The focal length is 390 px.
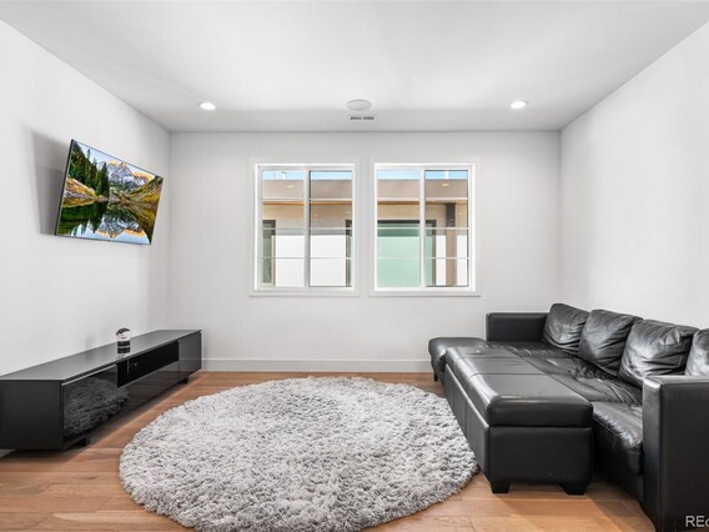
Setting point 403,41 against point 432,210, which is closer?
point 403,41

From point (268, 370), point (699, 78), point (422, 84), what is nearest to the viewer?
point (699, 78)

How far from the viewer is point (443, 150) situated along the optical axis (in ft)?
15.2

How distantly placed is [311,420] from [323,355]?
1589mm

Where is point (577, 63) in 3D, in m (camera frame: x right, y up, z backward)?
(1.77, 1.61, -3.02)

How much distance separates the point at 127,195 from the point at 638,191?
14.8 feet

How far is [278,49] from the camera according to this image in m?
2.89

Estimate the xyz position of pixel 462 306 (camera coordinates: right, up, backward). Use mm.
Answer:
(1292, -485, -4597)

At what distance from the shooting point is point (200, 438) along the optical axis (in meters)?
2.78

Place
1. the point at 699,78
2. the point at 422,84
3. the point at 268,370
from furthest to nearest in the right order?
the point at 268,370 > the point at 422,84 > the point at 699,78

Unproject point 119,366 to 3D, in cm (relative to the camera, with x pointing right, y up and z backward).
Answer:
(-183, -78, -309)

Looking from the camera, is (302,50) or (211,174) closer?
(302,50)

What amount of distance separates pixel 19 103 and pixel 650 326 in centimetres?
465

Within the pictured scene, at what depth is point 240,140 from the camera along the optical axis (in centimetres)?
475

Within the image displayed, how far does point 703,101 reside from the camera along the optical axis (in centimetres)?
249

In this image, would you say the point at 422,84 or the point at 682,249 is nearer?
the point at 682,249

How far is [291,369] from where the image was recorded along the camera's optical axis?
15.2ft

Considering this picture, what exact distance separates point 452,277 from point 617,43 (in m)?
2.78

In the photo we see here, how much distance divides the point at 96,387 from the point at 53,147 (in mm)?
1849

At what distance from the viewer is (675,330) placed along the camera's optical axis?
2.42 metres

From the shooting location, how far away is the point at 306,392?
3.73m

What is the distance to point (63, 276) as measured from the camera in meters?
3.14

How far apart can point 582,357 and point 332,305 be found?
2.64m
